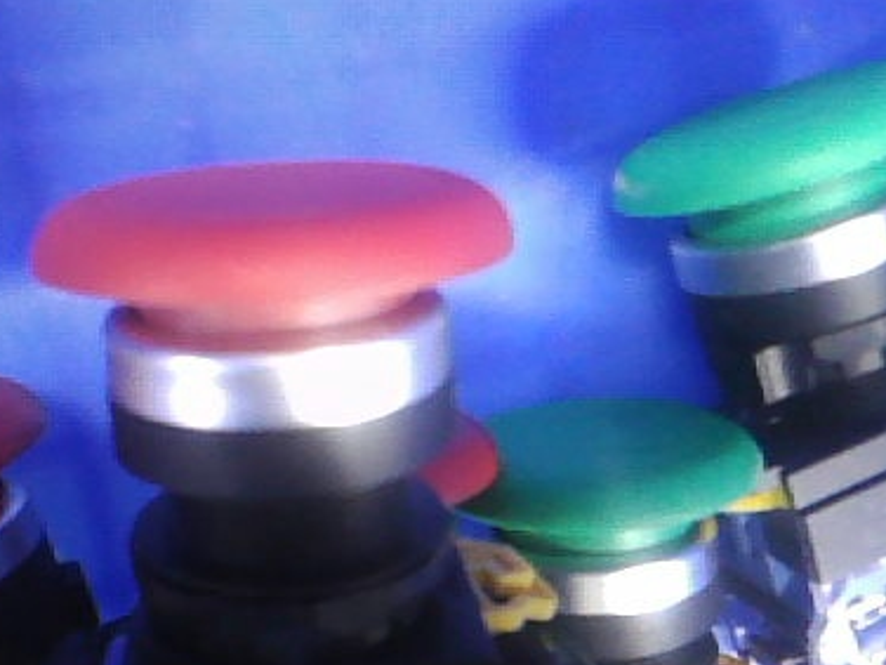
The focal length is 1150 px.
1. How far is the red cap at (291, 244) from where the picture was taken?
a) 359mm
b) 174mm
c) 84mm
c
